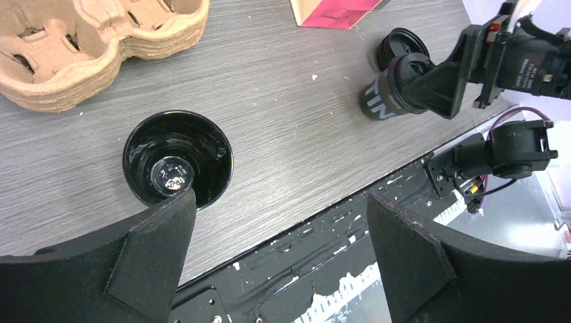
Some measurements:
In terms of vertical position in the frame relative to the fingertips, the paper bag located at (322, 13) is further up.
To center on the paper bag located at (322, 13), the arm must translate right.
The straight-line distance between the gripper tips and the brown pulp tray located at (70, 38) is 11.4 inches.
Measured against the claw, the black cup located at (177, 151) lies left.
